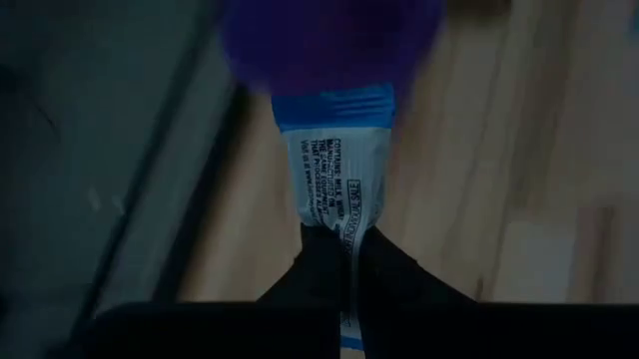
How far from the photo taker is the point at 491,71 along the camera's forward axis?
0.929 ft

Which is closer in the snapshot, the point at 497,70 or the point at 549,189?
the point at 549,189

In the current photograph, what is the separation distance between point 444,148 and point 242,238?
19.9 centimetres

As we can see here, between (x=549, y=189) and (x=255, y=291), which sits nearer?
(x=549, y=189)

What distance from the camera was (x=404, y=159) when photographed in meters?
0.28

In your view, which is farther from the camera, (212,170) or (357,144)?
(212,170)

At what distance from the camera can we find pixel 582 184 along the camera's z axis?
0.24 meters

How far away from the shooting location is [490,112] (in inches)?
10.72

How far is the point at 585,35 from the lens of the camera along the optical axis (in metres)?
0.27

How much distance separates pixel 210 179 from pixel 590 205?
0.33 metres

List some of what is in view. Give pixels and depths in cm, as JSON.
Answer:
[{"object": "wrapper", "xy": [342, 232], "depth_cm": 9.0}, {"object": "blue-and-white candy", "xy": [338, 161], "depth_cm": 9.2}]

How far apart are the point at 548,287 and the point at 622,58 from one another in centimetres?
19.3

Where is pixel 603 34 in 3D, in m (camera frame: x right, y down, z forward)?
(0.233, -0.122, 0.265)

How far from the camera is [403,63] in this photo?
0.20 metres

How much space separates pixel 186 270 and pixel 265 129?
160 millimetres

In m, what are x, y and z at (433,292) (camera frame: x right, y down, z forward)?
(0.021, 0.021, 0.061)

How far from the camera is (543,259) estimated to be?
22.9cm

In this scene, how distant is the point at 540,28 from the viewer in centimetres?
28.2
